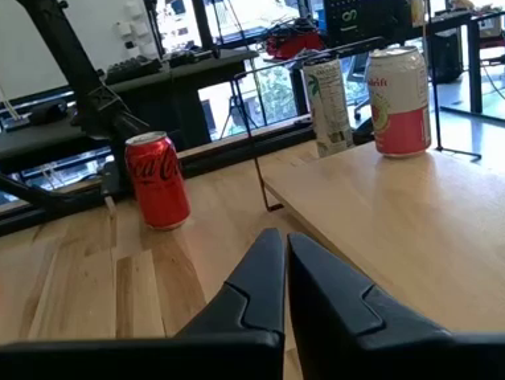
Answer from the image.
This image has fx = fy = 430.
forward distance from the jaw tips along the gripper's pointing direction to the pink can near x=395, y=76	15 inches.
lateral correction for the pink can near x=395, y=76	Right.
